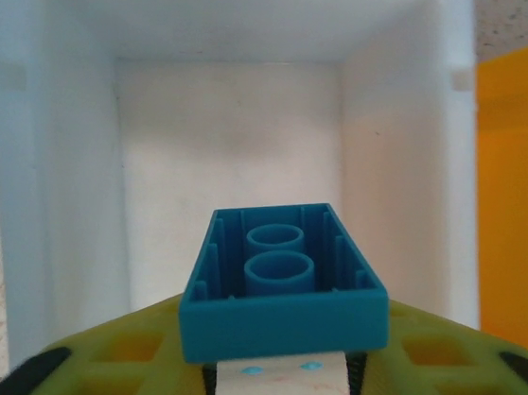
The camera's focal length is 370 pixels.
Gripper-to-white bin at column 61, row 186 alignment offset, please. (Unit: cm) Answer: left 5.6, up 2.9
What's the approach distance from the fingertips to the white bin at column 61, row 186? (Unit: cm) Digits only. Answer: 1.2
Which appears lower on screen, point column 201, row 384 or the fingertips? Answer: point column 201, row 384
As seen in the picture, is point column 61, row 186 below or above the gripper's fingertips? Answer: above
